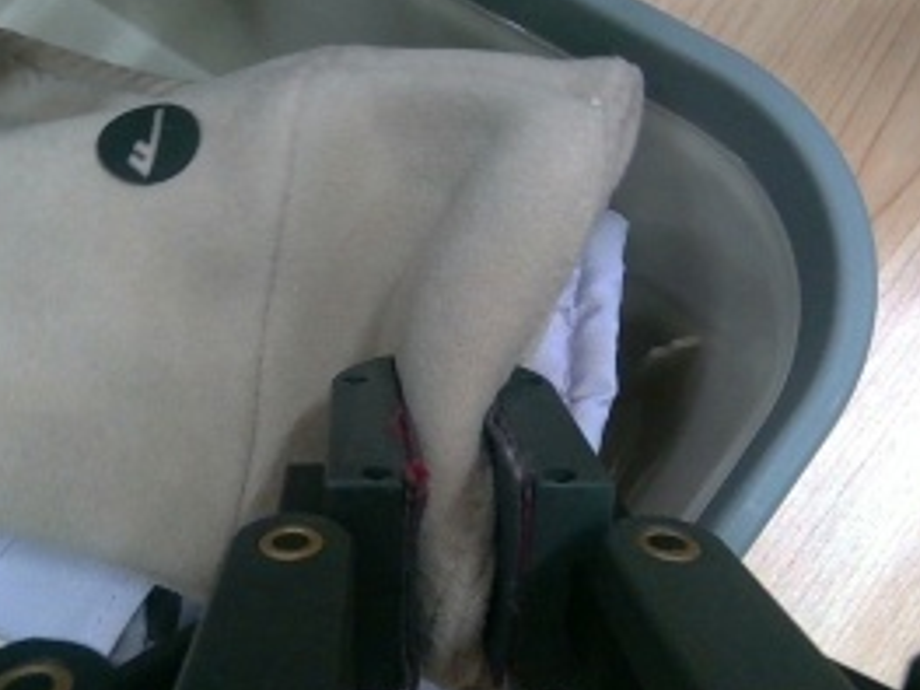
Q1. Would you say the round dark logo is narrower than 3 cm?
[A] Yes [B] No
A1. [A] Yes

Q2. Is it left or right that the round dark logo needs to move in order to be horizontally centred in the image?
[A] right [B] left
A2. [A] right

